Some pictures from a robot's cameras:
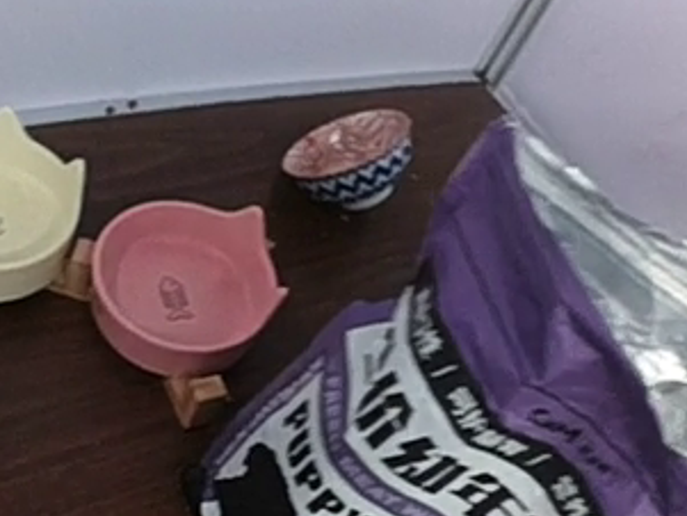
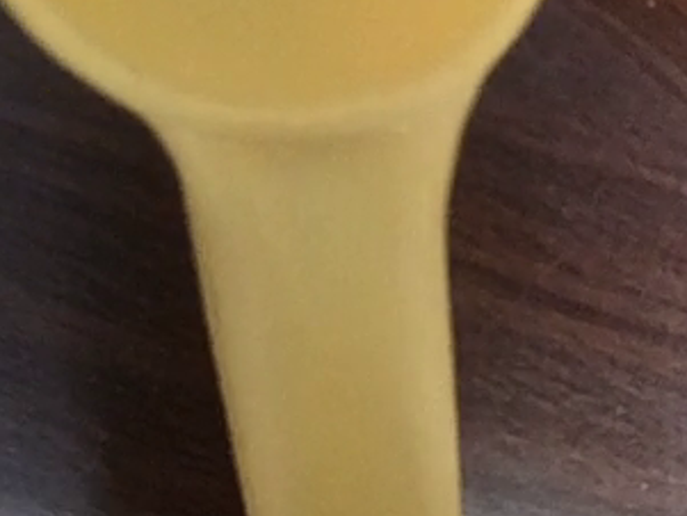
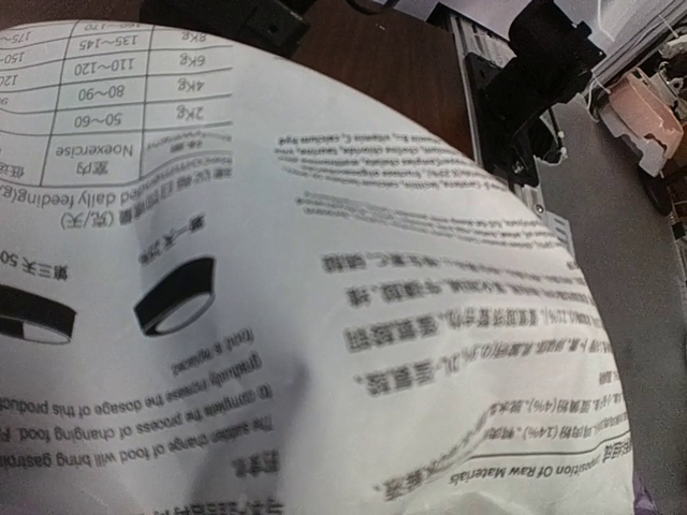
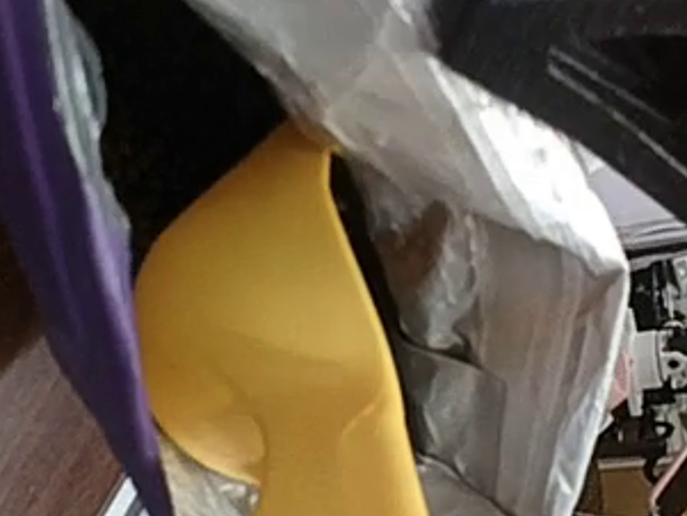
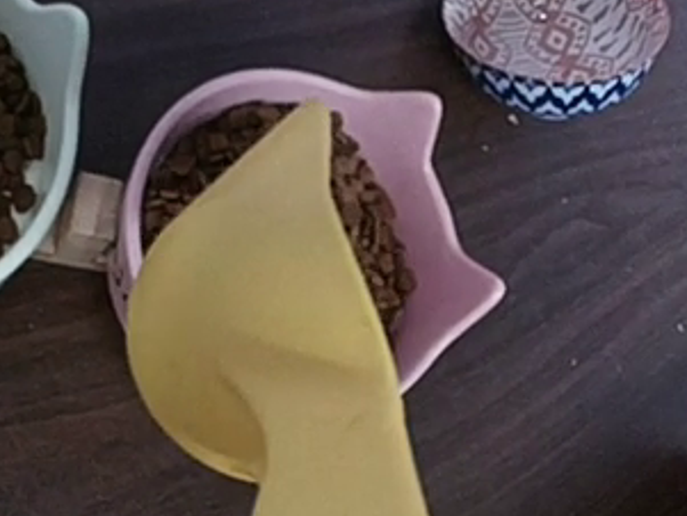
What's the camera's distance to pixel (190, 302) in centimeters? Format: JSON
{"answer_cm": 13.5}

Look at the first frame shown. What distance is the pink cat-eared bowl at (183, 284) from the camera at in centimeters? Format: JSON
{"answer_cm": 54.1}

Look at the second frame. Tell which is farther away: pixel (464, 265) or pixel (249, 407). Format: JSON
{"answer": "pixel (464, 265)"}

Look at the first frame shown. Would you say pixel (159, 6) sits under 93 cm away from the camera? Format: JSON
{"answer": true}

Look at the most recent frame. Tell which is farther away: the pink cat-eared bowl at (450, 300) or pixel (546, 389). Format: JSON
{"answer": "pixel (546, 389)"}

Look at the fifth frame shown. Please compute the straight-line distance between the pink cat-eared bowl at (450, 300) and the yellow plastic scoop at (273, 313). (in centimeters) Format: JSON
{"answer_cm": 16.6}

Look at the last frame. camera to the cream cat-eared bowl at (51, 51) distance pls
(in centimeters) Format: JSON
{"answer_cm": 22.7}

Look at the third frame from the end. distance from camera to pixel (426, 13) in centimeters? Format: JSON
{"answer_cm": 44.3}

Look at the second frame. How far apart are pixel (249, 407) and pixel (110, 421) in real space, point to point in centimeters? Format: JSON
{"answer_cm": 4.3}

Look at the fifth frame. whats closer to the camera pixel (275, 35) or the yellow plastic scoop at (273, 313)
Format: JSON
{"answer": "yellow plastic scoop at (273, 313)"}

